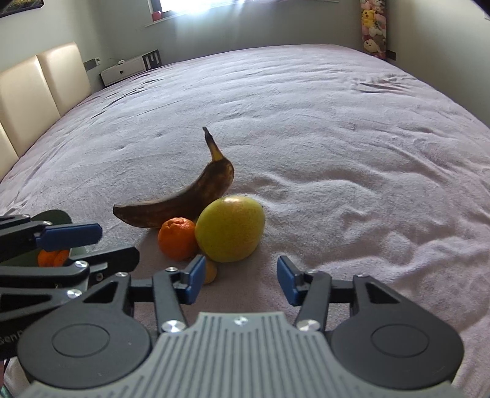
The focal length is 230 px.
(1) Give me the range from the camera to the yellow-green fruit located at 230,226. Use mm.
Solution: roughly 199 mm
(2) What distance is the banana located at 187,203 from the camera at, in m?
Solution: roughly 0.264 m
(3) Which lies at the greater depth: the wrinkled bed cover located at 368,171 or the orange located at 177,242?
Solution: the wrinkled bed cover
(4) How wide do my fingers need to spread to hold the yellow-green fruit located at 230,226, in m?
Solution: roughly 0.064 m
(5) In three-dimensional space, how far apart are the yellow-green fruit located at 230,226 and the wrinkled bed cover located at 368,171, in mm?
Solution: roughly 209 mm
